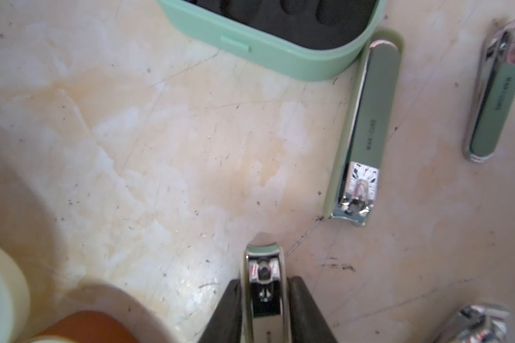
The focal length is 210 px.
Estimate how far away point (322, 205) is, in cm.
9.8
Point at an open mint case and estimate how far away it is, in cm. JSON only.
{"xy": [273, 47], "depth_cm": 8.6}
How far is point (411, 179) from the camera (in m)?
0.10
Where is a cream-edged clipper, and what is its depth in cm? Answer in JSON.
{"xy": [265, 304], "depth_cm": 8.4}
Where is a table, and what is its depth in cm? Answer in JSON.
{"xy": [159, 142], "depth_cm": 10.2}
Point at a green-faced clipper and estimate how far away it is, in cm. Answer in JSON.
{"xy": [365, 126], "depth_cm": 8.8}
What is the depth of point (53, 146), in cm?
10.5
